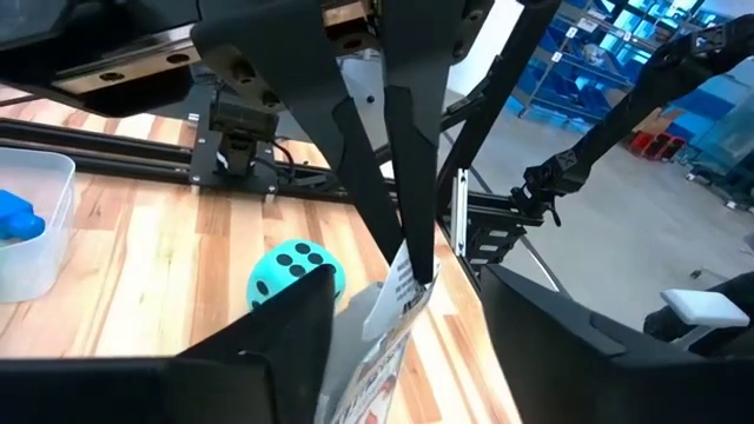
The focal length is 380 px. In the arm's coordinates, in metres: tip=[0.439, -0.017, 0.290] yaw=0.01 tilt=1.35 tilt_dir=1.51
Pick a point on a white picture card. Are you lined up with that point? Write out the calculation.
White picture card: pixel (395, 310)
Spot straight below the gripper: (414, 282)
Offset right in the picture ≈ -0.006 m
Offset up in the picture ≈ -0.010 m
Picture right, in the arm's axes = (cos(yaw), sin(yaw)) = (cos(0.01), sin(0.01)) = (1.000, 0.010)
Picture up, in the arm's axes = (-sin(yaw), cos(yaw)) = (-0.010, 1.000)
Move = offset right · picture right + offset up · picture up = -0.006 · (1.000, 0.010) + (-0.010) · (-0.010, 1.000) = (-0.006, -0.010) m
Goal = tip + move = (0.439, -0.017) + (-0.006, -0.010) = (0.433, -0.027) m
Length of the move = √((-0.006)² + (-0.010)²) = 0.012 m
Lined up (within 0.02 m)? 0.012 < 0.02, so yes
